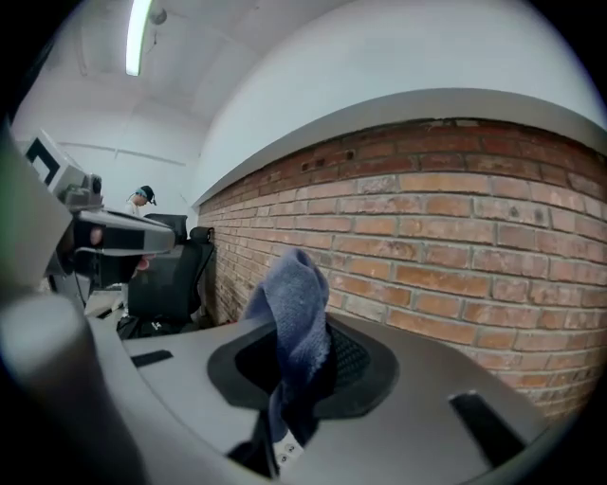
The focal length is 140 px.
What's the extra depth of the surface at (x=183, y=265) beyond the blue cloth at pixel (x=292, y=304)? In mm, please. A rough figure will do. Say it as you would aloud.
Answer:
five hundred seventy-four millimetres
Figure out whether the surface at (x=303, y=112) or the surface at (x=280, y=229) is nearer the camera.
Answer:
the surface at (x=303, y=112)
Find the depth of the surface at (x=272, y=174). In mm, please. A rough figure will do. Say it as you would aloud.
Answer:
six hundred eighty-five millimetres
